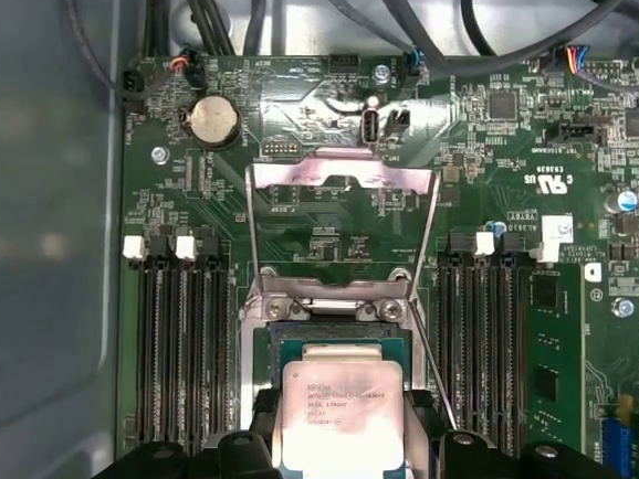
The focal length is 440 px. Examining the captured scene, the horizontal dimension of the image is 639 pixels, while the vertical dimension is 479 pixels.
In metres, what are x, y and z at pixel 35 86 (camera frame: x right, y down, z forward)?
(-0.088, -0.047, 0.133)

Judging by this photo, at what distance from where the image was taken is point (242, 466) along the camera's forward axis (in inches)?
3.80

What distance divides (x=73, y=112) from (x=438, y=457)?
161mm

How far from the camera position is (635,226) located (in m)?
0.18

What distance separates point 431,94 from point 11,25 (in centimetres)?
15.0

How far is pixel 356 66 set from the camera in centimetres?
18.7

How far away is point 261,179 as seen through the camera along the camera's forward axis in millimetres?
139

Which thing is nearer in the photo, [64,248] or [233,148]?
[64,248]

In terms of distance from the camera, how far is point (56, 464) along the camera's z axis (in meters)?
0.15

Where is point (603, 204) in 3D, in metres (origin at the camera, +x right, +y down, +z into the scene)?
(0.120, -0.015, 0.184)

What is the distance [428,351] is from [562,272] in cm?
5.9

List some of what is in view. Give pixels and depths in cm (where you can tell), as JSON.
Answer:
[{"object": "thin wire lever", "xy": [429, 354]}, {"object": "cpu cover", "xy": [342, 172], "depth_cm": 13.9}]

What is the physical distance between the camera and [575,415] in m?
0.15

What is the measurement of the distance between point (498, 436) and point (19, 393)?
0.563 feet

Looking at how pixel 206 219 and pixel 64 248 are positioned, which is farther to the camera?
pixel 206 219

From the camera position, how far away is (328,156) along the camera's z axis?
0.13 meters

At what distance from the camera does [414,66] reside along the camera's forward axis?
17.2 centimetres
